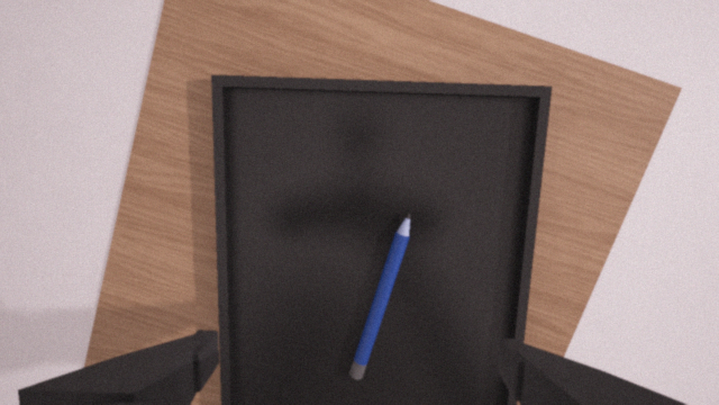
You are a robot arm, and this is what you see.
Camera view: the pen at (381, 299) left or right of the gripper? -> right
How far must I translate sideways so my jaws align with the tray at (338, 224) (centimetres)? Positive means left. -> 1.3
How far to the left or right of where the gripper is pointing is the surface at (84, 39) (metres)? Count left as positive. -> 0.158
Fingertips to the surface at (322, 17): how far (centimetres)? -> 17.7
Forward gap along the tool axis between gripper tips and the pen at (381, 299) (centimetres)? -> 8.8
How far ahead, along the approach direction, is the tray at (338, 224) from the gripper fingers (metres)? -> 0.095
